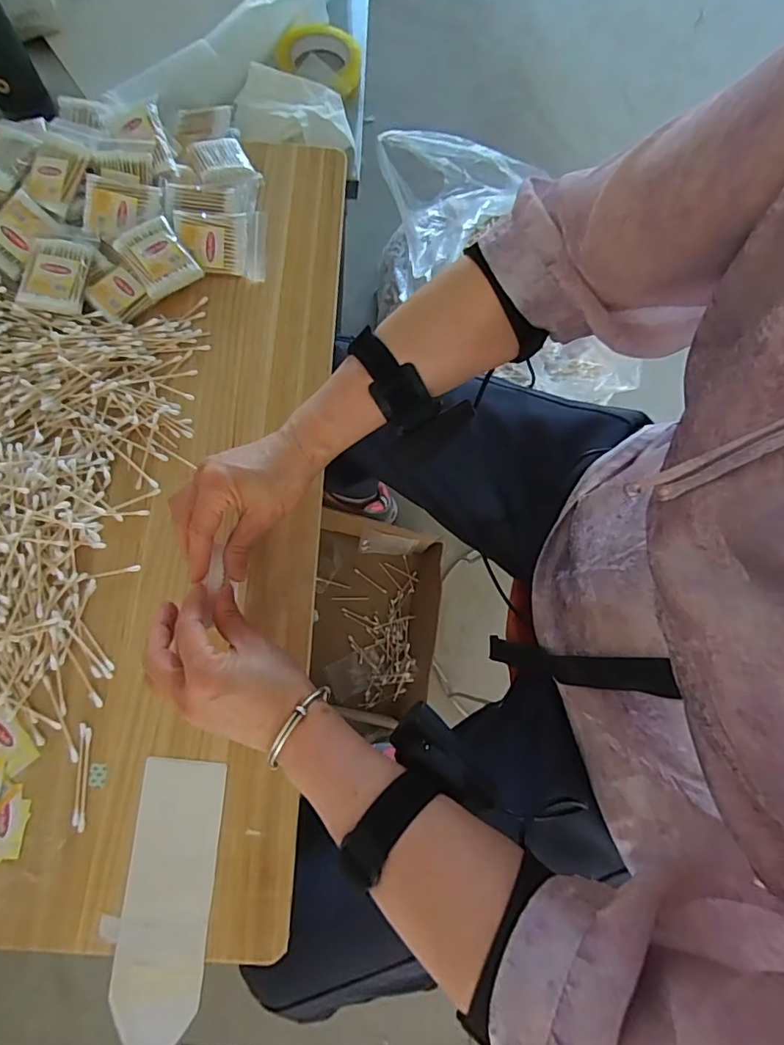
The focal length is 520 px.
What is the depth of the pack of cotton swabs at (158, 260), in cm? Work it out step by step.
Endpoints: (134, 226), (179, 290)
True size ≈ 7.9 cm
Apparent size = √((179 - 134)² + (290 - 226)²) = 78 px
Distance from the camera = focal length · true size / apparent size = 520 · 7.9 / 78 = 52.7 cm
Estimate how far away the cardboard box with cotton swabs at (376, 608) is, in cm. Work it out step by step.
Endpoints: (381, 522), (362, 733)
True size ≈ 37.0 cm
Apparent size = √((381 - 362)² + (733 - 522)²) = 212 px
Distance from the camera = focal length · true size / apparent size = 520 · 37.0 / 212 = 90.8 cm
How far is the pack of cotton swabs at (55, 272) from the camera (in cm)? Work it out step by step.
Endpoints: (62, 239), (45, 312)
True size ≈ 7.4 cm
Apparent size = √((62 - 45)² + (312 - 239)²) = 75 px
Distance from the camera = focal length · true size / apparent size = 520 · 7.4 / 75 = 51.3 cm
